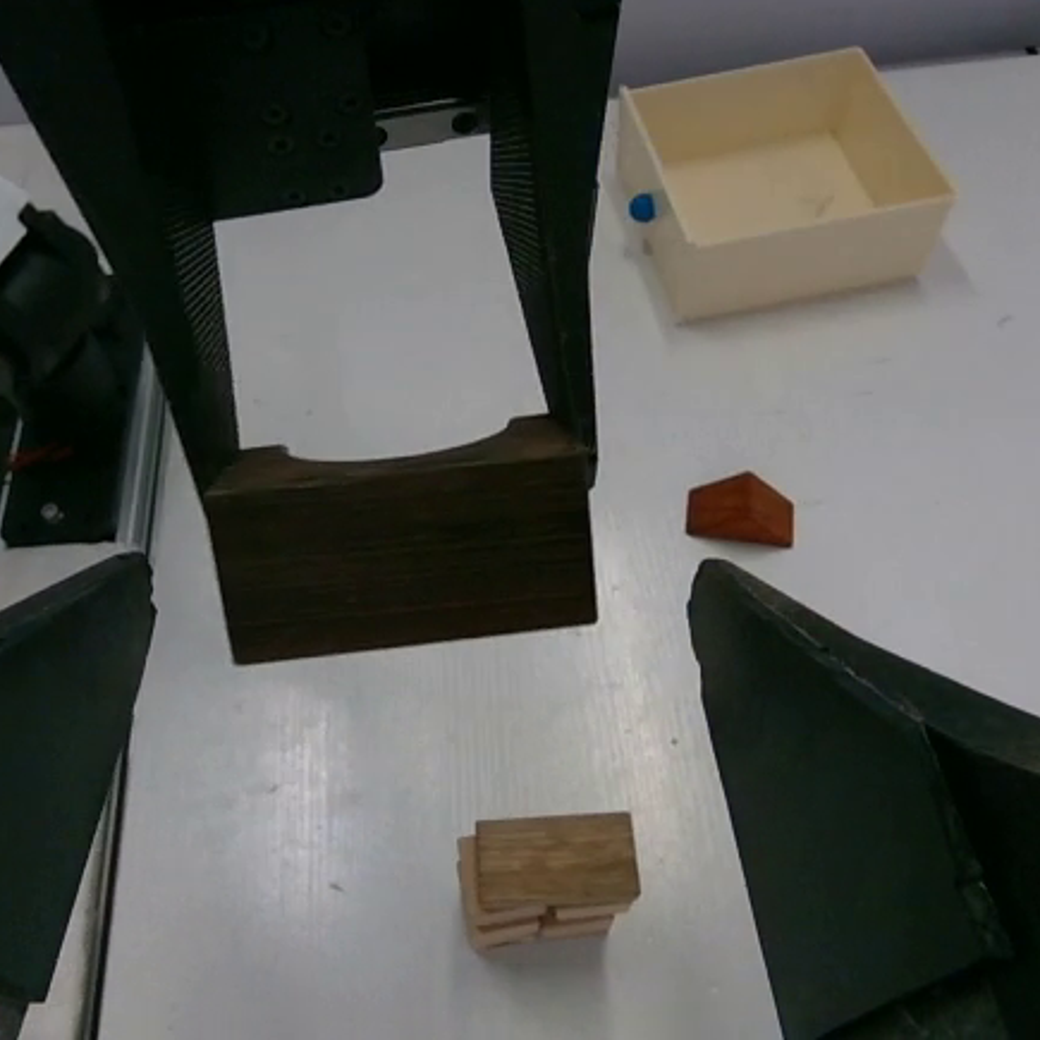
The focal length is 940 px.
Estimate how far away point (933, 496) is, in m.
0.527
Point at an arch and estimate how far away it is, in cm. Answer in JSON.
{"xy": [398, 558], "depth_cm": 14.9}
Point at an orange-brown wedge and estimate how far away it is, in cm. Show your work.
Pixel: (742, 512)
Edges: (687, 500), (796, 514)
Size in the image = sqrt((796 - 687)^2 + (514 - 500)^2) = 110 px
True size ≈ 6.0 cm
Depth = focal length * true size / size in the image = 940 * 6.0 / 110 = 51.3 cm
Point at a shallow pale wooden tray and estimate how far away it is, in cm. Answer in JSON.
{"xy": [780, 180], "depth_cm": 66.2}
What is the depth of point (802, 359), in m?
0.585
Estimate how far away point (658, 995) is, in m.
0.410
